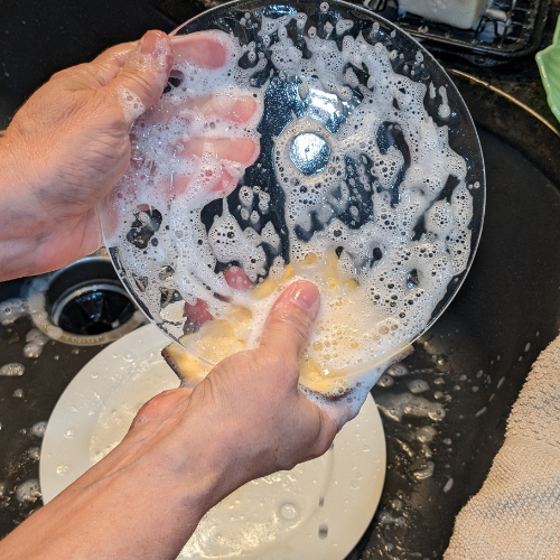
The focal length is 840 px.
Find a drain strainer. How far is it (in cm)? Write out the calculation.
Position in the image: (83, 304)
Endpoints: (28, 297), (142, 314)
Apparent size = sqrt((142 - 28)**2 + (314 - 297)**2) = 115 px
True size ~ 11.0 cm
Distance from the camera = focal length * true size / apparent size = 840 * 11.0 / 115 = 80.3 cm
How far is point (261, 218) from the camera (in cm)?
63.6
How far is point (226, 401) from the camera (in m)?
0.51
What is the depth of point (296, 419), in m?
0.53
